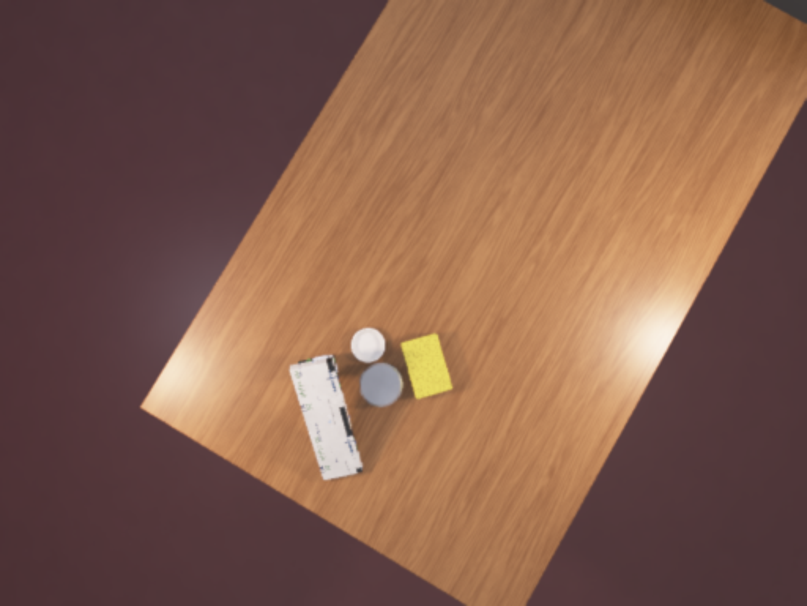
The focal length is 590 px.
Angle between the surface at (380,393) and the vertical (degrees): 90
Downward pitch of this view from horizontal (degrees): 86
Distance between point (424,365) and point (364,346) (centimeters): 12.8
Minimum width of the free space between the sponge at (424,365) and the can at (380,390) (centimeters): 1.7
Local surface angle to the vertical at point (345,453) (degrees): 61
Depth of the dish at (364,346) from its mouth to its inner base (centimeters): 1.0
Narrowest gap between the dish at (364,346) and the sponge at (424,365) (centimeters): 3.2
